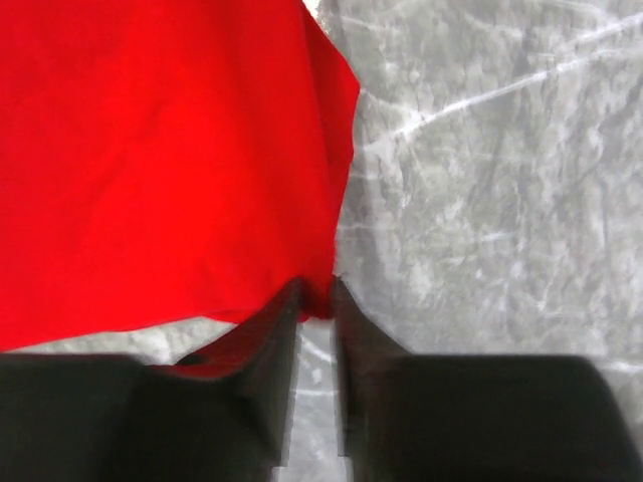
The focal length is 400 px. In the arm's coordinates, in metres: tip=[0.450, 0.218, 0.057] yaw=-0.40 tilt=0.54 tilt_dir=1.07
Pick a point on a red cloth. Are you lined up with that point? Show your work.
Red cloth: pixel (177, 140)
Spot straight below the gripper: (314, 265)
Gap right in the image ≈ -0.055 m
Gap up in the image ≈ 0.051 m
Image right, in the arm's axes = (cos(yaw), sin(yaw)) = (cos(-0.40), sin(-0.40)) = (0.921, -0.389)
Image up, in the arm's axes = (-sin(yaw), cos(yaw)) = (0.389, 0.921)
Move = gap right × image right + gap up × image up = -0.055 × (0.921, -0.389) + 0.051 × (0.389, 0.921) = (-0.031, 0.068) m
New position = tip + move = (0.450, 0.218) + (-0.031, 0.068) = (0.419, 0.286) m
Length of the move = √((-0.031)² + 0.068²) = 0.075 m
Lined up (within 0.02 m)? 0.075 ≥ 0.02, so no
